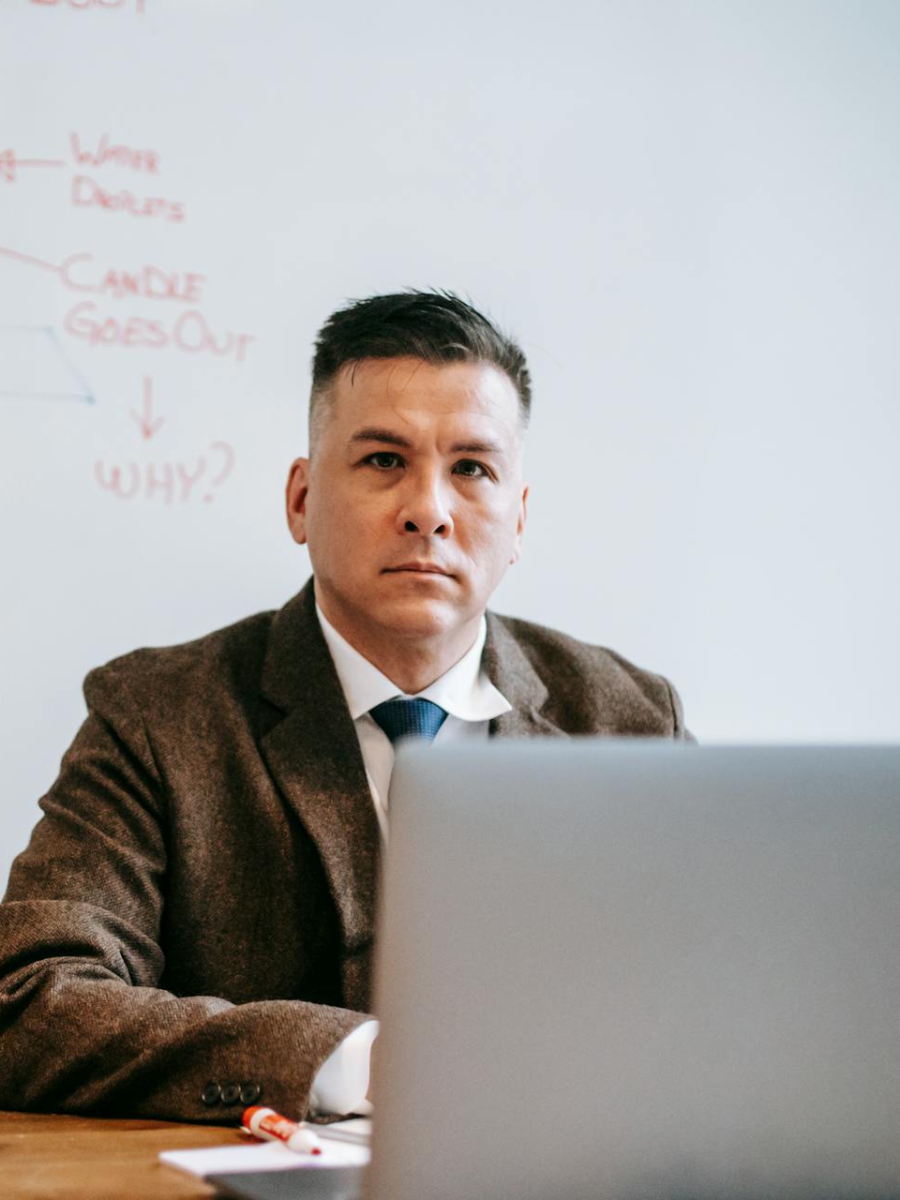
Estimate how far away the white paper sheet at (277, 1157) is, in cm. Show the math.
Edges: (168, 1165), (368, 1149)
Physical span parallel to the image plane ≈ 12.1 cm
Span in the image = √((368 − 168)² + (1165 − 1149)²) = 201 px
Focal length ≈ 1380 px
Depth = focal length × physical span ÷ span in the image = 1380 × 12.1 ÷ 201 = 83.1 cm
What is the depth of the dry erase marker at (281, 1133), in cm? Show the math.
Edges: (242, 1114), (322, 1146)
Physical span parallel to the image plane ≈ 5.6 cm
Span in the image = √((322 − 242)² + (1146 − 1114)²) = 86 px
Depth = focal length × physical span ÷ span in the image = 1380 × 5.6 ÷ 86 = 89.9 cm
